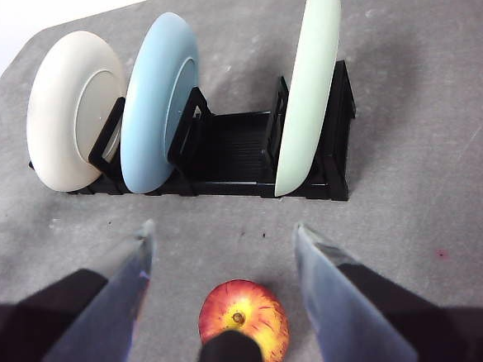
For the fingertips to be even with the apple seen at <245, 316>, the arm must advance 0.115 metres.
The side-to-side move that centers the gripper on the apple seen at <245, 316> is 0.016 metres to the right.
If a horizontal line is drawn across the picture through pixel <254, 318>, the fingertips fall above it.
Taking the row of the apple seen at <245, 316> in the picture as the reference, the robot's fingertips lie above it.
